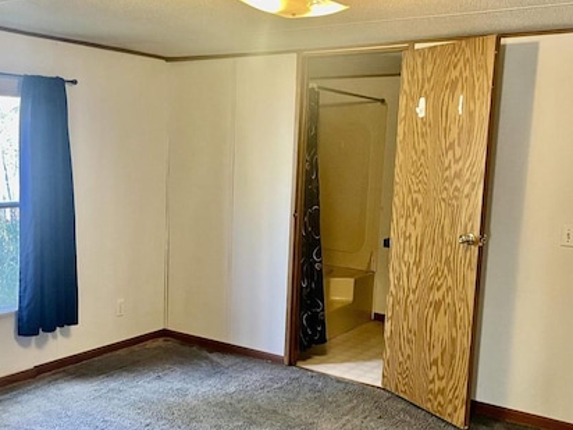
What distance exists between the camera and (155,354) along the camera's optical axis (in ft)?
15.3

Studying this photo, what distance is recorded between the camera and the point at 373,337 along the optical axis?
5.41 meters

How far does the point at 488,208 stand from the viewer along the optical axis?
3.79 meters

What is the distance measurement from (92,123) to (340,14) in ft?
6.42

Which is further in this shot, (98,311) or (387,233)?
(387,233)

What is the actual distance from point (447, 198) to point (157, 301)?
243 centimetres

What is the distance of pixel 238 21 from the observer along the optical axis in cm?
343

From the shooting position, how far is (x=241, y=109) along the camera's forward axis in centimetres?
468

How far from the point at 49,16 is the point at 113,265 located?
1.86 m

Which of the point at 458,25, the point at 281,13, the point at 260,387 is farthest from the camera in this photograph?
the point at 260,387

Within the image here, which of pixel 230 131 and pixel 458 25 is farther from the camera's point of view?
pixel 230 131

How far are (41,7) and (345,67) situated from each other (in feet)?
9.23

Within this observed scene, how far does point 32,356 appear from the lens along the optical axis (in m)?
4.07

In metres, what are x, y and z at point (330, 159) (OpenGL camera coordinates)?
(0.39, 0.50, -6.03)

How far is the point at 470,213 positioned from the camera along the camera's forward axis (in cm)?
360

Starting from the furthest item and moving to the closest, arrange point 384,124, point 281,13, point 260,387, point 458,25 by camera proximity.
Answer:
point 384,124
point 260,387
point 458,25
point 281,13

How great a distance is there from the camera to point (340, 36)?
388 centimetres

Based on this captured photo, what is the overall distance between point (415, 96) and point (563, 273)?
1265 millimetres

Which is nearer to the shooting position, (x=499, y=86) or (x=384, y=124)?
(x=499, y=86)

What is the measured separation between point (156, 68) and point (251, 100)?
0.79m

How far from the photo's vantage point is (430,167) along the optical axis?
3.82 m

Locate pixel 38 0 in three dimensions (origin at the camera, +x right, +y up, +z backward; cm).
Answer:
(-114, 98, -301)

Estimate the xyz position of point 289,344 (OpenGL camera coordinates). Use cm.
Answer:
(2, -90, -459)
